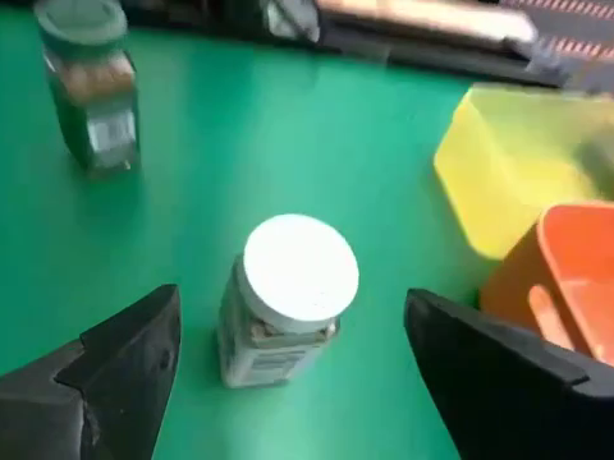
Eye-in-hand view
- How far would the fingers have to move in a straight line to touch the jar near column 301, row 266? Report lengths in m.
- Approx. 0.050 meters.
